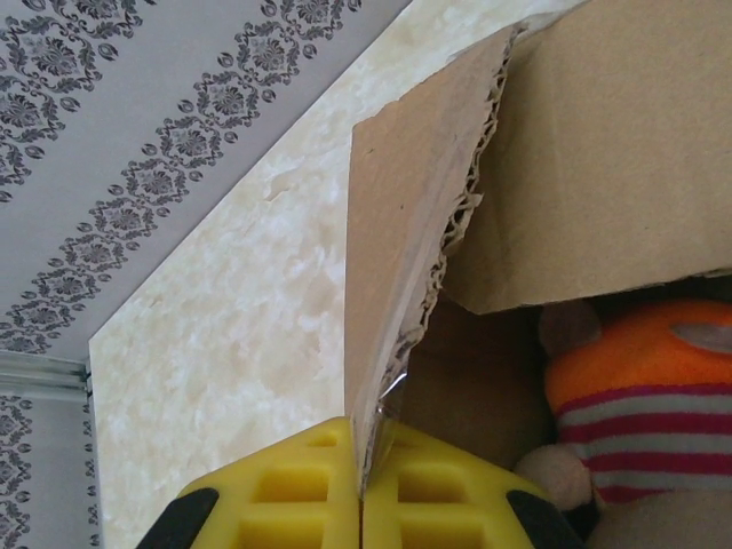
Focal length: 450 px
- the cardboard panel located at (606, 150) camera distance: 8.8cm.
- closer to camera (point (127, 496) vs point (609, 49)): Point (609, 49).
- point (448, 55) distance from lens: 39.2cm.
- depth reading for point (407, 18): 43.6cm.
